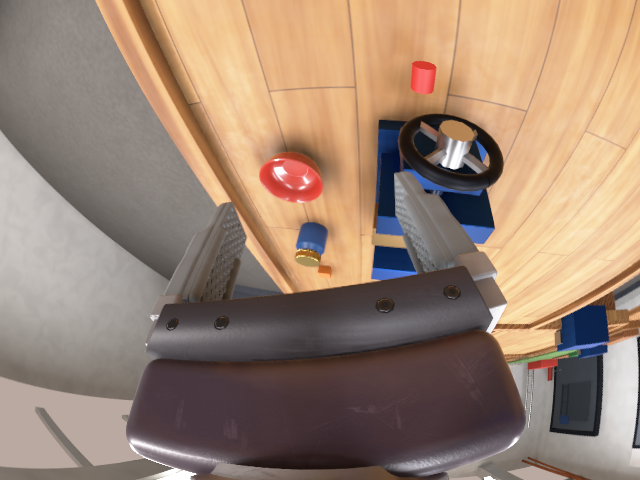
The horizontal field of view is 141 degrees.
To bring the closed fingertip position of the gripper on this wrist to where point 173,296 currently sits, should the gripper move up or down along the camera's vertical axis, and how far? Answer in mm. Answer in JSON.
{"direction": "down", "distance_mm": 42}

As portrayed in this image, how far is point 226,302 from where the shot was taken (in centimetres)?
7.1

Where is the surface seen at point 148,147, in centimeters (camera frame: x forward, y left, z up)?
(167.3, 136.4, 73.6)

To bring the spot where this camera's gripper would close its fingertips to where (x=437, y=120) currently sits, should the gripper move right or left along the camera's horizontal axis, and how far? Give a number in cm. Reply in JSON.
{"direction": "right", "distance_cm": 13.4}

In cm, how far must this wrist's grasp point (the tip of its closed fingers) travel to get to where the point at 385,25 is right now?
23.5

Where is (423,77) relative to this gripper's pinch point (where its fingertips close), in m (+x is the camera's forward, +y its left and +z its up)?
(0.044, -0.099, 0.131)

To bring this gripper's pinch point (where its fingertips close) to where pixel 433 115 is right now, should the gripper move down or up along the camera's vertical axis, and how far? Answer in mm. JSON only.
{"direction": "up", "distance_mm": 119}

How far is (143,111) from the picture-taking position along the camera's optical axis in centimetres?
134.9

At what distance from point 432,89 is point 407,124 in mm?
48

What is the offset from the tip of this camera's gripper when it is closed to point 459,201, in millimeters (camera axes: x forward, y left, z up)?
(139, -177, 28)

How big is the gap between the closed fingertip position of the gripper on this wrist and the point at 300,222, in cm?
46.1

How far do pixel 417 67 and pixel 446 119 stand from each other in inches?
3.17

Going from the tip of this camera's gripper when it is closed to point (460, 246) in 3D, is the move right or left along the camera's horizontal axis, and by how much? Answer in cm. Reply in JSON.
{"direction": "right", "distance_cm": 5.3}

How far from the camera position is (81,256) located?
3357mm

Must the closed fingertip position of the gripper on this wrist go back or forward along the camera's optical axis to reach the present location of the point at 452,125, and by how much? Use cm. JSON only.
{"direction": "forward", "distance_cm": 6.5}

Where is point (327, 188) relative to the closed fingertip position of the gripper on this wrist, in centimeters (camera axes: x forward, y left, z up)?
(33.3, -1.7, 7.7)

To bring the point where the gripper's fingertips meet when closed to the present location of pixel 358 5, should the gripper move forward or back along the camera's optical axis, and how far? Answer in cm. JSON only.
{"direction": "forward", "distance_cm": 4.4}

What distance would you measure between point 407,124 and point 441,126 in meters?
0.040

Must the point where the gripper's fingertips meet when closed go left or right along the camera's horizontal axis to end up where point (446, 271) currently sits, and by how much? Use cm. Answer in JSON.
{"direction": "right", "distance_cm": 3.7}

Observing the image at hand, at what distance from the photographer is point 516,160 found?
0.318 metres
